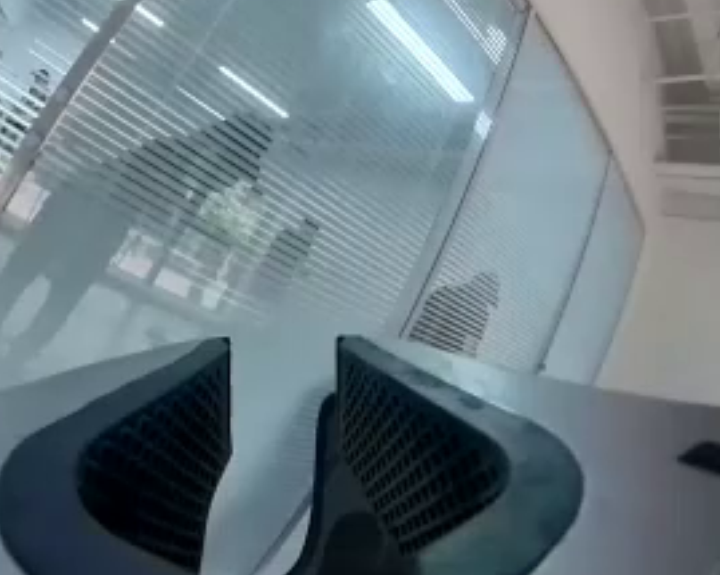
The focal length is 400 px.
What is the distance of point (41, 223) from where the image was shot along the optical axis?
55.0 cm

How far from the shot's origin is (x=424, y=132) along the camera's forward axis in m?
0.992

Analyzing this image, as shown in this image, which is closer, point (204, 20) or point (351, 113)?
point (204, 20)

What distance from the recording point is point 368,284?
1.029 meters

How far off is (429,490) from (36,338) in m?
0.781

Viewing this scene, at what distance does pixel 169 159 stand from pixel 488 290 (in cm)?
107.6

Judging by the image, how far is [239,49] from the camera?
0.640 meters

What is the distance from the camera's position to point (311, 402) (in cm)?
104.5

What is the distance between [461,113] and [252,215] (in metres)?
0.668

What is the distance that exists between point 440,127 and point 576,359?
5.311 feet

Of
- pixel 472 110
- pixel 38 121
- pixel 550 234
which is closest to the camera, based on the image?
pixel 38 121

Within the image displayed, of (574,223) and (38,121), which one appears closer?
(38,121)

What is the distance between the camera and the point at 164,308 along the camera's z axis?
738 millimetres

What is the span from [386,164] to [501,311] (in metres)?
0.771

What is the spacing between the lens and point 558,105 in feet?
4.485

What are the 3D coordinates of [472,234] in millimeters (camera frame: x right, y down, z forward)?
(338, -149, 1223)

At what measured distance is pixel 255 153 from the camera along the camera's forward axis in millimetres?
736

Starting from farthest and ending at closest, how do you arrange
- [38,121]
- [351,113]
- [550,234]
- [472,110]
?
[550,234], [472,110], [351,113], [38,121]

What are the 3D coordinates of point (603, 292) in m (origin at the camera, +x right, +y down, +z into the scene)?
(1.274, 0.089, 2.101)

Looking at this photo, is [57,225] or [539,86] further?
[539,86]

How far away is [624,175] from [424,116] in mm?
1554

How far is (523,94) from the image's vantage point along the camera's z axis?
1210 millimetres

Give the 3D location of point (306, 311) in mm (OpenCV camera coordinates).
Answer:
(-120, 57, 942)
